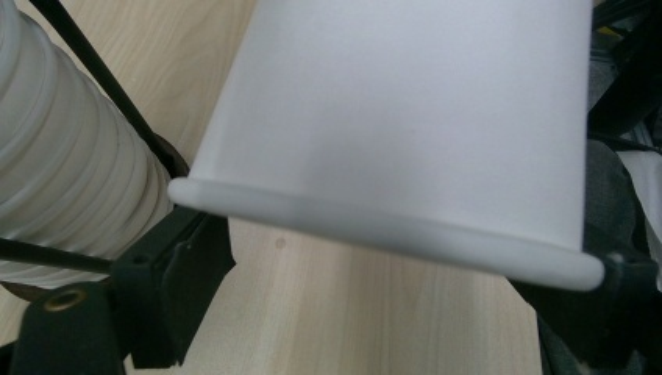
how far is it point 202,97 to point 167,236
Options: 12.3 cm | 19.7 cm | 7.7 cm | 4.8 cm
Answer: 19.7 cm
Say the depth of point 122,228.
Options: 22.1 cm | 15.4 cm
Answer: 15.4 cm
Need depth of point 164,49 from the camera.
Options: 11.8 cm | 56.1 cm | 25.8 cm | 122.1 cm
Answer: 25.8 cm
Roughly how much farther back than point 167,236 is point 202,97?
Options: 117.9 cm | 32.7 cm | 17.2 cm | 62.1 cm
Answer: 17.2 cm
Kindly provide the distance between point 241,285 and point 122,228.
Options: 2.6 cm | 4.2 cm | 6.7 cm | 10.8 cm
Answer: 6.7 cm
